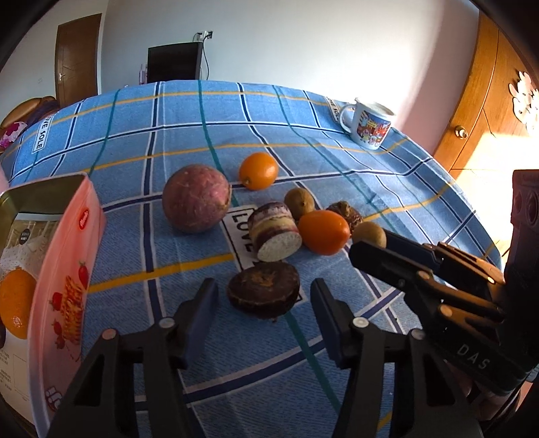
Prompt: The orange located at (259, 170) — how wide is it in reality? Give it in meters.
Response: approx. 0.036 m

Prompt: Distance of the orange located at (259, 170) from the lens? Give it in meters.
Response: approx. 0.183 m

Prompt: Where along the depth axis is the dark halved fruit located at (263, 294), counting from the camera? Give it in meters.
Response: approx. 0.101 m

